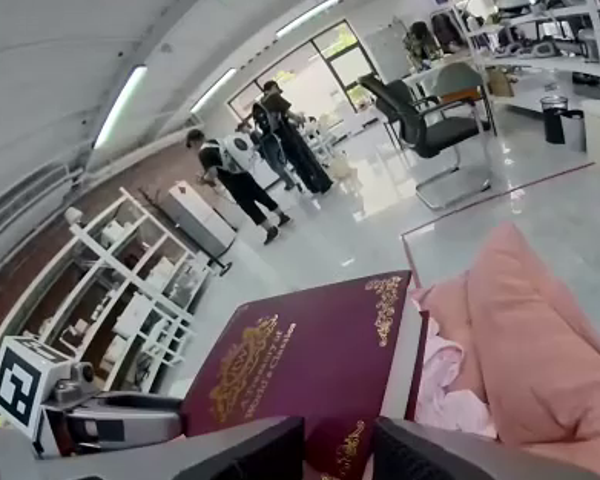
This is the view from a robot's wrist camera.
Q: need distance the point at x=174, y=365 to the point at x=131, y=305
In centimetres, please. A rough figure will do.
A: About 91 cm.
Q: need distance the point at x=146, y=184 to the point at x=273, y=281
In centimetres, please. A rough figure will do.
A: About 373 cm.
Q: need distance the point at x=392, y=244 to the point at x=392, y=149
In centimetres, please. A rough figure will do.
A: About 227 cm.
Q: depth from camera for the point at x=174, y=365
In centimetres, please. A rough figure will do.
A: About 243 cm.
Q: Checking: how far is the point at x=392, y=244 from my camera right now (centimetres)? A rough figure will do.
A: About 154 cm.
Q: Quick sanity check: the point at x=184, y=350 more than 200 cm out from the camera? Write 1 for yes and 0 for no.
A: 1
